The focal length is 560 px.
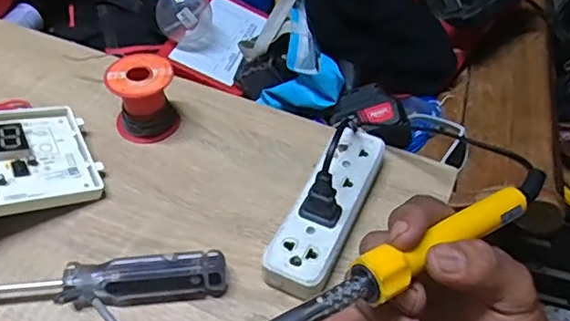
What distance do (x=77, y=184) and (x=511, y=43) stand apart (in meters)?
0.78

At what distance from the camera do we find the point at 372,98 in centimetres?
84.3

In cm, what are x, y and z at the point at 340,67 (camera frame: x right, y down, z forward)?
(9.0, -15.1, 90.7)

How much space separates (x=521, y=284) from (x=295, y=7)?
677mm

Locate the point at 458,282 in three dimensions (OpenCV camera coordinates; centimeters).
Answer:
(8.6, 6.1, 28.1)

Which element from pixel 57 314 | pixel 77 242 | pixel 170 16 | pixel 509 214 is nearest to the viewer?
pixel 509 214

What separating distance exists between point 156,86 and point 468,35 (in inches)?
24.89

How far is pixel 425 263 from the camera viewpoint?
0.29 m

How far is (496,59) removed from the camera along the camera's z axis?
3.067ft

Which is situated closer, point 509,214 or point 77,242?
point 509,214

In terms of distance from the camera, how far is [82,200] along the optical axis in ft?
1.39

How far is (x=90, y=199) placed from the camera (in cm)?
42.6

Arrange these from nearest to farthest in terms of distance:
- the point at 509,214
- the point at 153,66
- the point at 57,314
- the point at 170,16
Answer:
the point at 509,214 → the point at 57,314 → the point at 153,66 → the point at 170,16

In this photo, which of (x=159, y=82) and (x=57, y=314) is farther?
(x=159, y=82)

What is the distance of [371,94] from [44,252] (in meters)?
0.56

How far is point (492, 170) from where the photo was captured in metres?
0.77

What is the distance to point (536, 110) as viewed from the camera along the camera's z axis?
0.80 metres

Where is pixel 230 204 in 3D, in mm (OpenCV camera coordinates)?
(-42, 34, 431)

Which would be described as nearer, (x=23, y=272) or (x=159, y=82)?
(x=23, y=272)

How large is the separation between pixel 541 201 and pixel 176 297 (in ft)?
1.71

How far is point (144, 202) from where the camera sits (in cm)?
42.9

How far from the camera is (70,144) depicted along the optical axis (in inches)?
17.67

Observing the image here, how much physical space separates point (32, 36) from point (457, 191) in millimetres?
567
